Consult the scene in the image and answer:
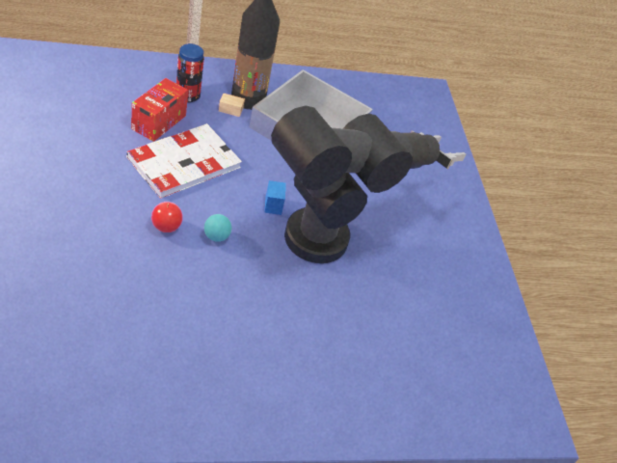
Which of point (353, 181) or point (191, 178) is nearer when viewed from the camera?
point (353, 181)

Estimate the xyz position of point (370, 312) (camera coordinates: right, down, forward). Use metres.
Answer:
(0.125, 0.162, 1.535)

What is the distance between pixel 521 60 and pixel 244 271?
9.627 ft

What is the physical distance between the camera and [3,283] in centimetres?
141.9

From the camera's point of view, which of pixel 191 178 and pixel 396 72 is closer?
pixel 191 178

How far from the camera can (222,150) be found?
5.711ft

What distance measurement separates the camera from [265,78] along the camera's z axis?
1833 millimetres

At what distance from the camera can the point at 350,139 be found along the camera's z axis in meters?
1.397

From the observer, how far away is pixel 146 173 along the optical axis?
5.411ft

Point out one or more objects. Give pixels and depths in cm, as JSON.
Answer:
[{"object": "block", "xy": [231, 105], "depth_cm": 184.0}]

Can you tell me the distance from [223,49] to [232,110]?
6.021 feet

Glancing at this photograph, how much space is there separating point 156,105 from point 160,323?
0.541m

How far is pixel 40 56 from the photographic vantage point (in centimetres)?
187.4

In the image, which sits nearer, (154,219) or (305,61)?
(154,219)

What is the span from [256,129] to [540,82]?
8.225ft

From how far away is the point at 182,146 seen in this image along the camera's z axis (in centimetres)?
172.7

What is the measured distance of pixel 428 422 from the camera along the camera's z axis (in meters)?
1.390

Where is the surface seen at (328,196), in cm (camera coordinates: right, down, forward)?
(3.8, -6.8, 146.5)
